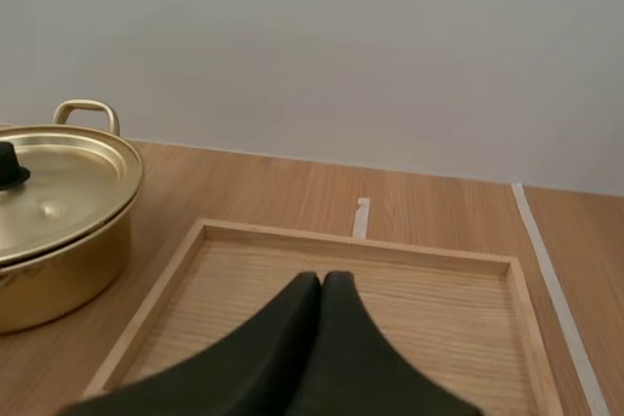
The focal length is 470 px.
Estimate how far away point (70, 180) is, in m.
0.32
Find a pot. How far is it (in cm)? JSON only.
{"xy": [63, 182], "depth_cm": 32.1}
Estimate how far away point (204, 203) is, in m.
0.43
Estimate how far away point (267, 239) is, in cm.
37.3
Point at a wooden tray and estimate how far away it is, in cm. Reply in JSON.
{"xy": [453, 309], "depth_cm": 33.9}
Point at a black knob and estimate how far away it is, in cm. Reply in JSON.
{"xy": [6, 174], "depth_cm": 29.8}
